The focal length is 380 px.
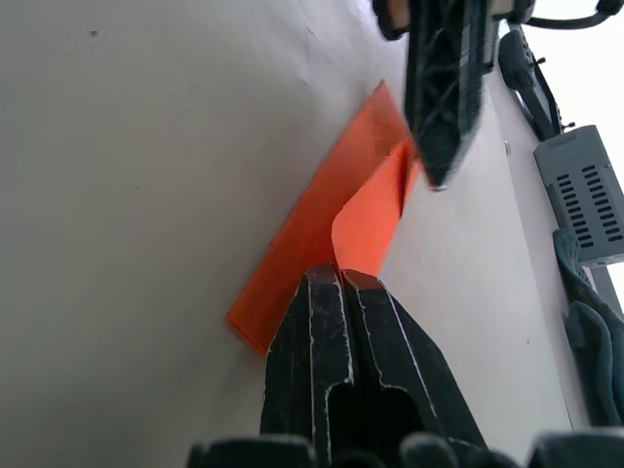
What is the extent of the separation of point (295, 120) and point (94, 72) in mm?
70

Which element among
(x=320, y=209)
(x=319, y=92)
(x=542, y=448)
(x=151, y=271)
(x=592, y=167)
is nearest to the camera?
(x=542, y=448)

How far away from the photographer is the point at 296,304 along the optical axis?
0.08 metres

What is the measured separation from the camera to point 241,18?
135 mm

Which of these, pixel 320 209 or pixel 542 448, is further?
pixel 320 209

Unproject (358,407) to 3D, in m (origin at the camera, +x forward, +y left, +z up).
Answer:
(0.059, -0.007, -0.027)

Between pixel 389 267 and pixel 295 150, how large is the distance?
0.06 meters

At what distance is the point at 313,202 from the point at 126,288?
0.07 metres

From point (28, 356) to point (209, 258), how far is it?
42 mm

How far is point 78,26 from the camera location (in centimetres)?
9.0

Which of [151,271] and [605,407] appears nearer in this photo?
[151,271]

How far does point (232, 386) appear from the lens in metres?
0.09

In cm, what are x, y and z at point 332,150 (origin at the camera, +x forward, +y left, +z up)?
(15.3, -0.8, 3.2)

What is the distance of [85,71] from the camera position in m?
0.09

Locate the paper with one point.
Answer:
[322,229]

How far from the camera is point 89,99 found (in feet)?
0.29

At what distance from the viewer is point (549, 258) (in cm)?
41.9

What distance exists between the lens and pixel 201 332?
90 mm
